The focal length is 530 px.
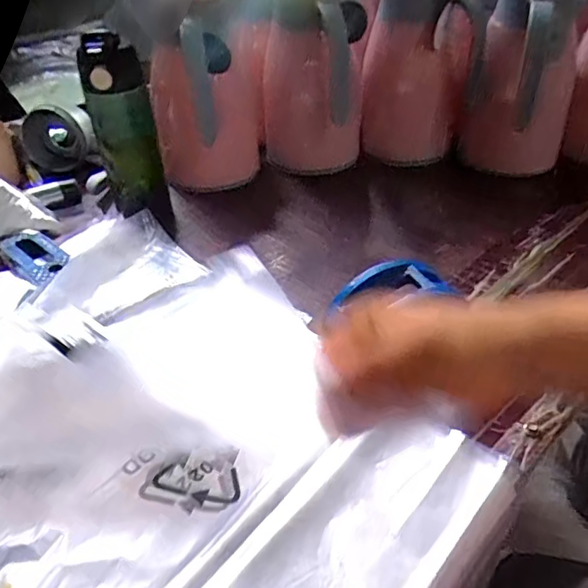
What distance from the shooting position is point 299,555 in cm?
33.6

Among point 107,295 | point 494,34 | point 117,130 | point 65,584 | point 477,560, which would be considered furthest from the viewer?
point 494,34

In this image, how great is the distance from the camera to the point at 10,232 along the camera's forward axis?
636 millimetres

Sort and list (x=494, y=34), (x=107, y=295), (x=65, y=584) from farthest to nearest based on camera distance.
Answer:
(x=494, y=34) > (x=107, y=295) > (x=65, y=584)

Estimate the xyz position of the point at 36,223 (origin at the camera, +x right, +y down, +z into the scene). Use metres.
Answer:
(-0.317, -0.087, 0.660)

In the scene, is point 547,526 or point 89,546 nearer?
point 89,546

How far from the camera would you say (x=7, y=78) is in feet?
7.817

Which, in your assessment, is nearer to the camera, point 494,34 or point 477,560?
point 477,560

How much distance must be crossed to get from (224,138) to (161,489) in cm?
51.3

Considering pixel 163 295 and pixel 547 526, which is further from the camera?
pixel 547 526

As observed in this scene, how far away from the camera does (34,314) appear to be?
0.371 m

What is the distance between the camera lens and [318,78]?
737 mm

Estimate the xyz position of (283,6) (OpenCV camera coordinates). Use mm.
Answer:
(-13, -369, 686)

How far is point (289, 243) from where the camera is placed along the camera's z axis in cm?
63.1

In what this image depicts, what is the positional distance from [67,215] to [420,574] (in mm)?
591

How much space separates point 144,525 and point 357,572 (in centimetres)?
14.4

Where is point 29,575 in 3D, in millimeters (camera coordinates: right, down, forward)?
(-165, 176, 334)

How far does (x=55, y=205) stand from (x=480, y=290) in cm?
53.9

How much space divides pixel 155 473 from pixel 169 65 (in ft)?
1.678

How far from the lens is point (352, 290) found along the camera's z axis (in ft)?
1.650

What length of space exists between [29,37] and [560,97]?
231.3 cm

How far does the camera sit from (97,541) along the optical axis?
35.1 centimetres

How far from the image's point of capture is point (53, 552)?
34.4cm
